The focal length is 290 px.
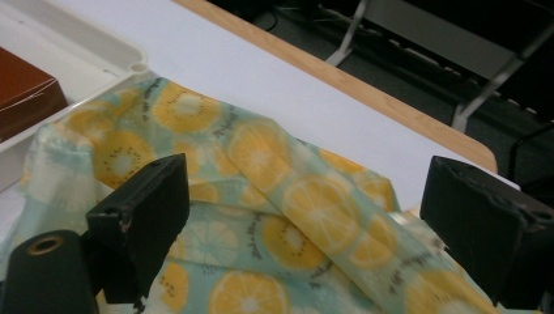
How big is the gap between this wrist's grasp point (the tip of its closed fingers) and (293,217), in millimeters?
78

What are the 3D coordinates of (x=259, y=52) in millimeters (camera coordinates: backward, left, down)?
(-367, 22, -134)

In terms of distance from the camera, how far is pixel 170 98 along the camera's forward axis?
7.36 inches

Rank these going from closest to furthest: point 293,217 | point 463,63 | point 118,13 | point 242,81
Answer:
point 293,217
point 242,81
point 118,13
point 463,63

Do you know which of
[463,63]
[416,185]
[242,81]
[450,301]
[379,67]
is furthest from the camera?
[379,67]

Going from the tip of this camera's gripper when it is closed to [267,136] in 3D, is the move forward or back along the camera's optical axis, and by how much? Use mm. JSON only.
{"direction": "forward", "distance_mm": 80}

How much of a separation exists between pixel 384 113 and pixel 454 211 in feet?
1.098

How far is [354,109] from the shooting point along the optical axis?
1.125ft

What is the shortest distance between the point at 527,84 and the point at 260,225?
205.8cm

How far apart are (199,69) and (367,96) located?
9.17 inches

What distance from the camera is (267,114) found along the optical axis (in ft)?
0.994

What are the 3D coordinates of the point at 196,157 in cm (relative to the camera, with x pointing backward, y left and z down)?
(-20.7, 5.8, 0.1)

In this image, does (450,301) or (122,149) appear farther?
(122,149)

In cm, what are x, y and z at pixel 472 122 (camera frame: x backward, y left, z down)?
(-156.4, -108.6, -19.0)

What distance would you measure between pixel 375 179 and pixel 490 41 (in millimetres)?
1531

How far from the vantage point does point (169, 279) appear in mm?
182

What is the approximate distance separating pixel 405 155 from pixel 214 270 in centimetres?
23.7

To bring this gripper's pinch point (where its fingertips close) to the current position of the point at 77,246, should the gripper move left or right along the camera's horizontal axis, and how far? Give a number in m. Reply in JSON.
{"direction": "left", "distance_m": 0.048}

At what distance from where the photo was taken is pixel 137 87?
178 mm

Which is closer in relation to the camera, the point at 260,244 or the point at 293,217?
the point at 293,217

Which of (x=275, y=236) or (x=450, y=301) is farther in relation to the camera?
(x=275, y=236)

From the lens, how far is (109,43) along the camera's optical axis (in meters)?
0.267

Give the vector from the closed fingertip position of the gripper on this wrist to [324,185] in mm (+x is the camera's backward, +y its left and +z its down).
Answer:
(-60, -20, 11)

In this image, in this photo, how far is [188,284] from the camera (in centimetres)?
18.3

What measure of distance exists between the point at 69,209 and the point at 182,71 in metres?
0.225

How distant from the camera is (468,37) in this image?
1.351 meters

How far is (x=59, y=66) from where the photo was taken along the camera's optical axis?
0.271 metres
